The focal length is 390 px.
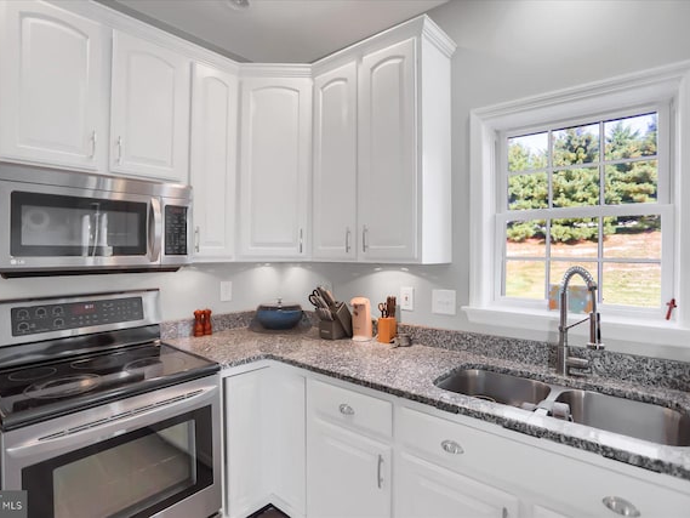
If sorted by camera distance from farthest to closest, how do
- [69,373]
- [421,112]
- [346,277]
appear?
[346,277] > [421,112] > [69,373]

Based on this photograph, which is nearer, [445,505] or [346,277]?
[445,505]

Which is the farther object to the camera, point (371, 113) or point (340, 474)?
point (371, 113)

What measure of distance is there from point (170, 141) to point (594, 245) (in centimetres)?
207

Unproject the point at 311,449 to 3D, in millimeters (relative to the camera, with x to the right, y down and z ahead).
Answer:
(-159, 874, 1788)

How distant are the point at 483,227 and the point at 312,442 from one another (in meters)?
1.32

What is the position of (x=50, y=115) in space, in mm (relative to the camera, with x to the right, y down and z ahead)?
(-1194, -579, 1536)

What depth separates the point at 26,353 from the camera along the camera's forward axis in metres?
1.63

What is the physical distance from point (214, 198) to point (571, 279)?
72.1 inches

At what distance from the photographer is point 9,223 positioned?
1.40 metres

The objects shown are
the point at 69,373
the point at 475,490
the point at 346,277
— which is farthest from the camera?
the point at 346,277

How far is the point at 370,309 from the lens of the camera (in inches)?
91.3

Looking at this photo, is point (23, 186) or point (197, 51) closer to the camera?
point (23, 186)

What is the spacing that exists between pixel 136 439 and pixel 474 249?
170 cm

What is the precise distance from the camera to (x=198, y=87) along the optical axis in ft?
6.62

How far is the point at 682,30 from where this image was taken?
150 centimetres

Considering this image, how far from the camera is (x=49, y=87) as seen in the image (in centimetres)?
153

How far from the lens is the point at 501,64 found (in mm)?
1909

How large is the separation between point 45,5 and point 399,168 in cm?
162

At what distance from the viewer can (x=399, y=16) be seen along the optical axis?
2180 mm

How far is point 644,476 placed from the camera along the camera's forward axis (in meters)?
1.04

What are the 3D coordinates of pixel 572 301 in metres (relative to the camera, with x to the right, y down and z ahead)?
(1.02, 0.19, 1.79)

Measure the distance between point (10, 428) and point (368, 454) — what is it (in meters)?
1.22
